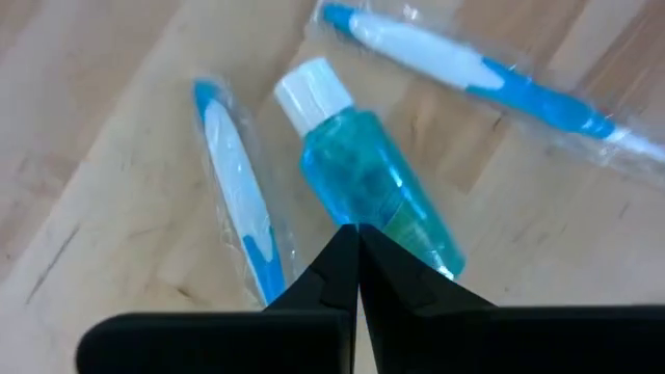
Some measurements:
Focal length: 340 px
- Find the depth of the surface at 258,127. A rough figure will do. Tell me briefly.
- Close to 0.12 m.
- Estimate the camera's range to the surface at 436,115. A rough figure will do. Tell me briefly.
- Estimated at 0.13 m.
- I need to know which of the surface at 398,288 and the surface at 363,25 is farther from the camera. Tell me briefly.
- That would be the surface at 363,25.
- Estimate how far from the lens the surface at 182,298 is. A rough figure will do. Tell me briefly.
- The surface at 182,298 sits about 0.12 m away.
